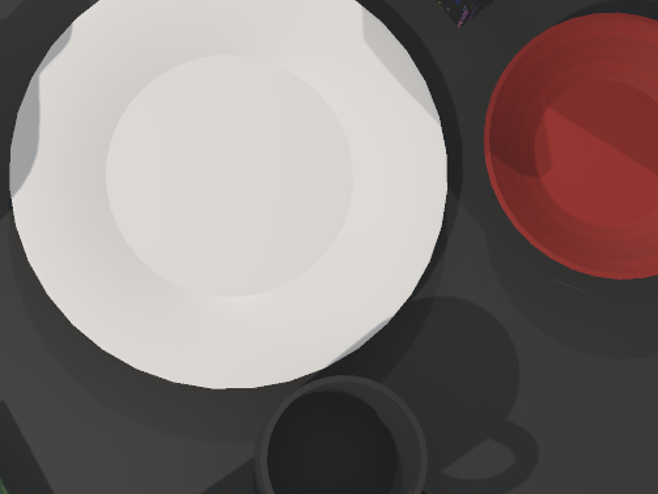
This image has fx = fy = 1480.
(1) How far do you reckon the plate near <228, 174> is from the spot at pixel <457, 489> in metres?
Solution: approximately 0.205 m
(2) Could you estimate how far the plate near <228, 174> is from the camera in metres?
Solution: approximately 0.786 m
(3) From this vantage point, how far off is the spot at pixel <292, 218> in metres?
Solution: approximately 0.785 m
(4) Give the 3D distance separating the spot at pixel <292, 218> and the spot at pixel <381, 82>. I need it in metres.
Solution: approximately 0.087 m
